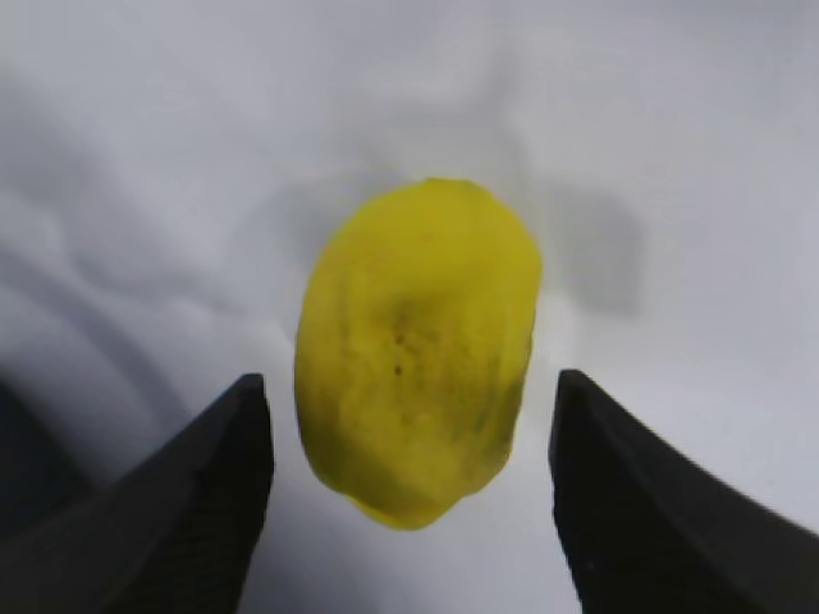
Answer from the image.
Image up/down needed from the gripper's centerline for the lemon at pixel [416, 347]: up
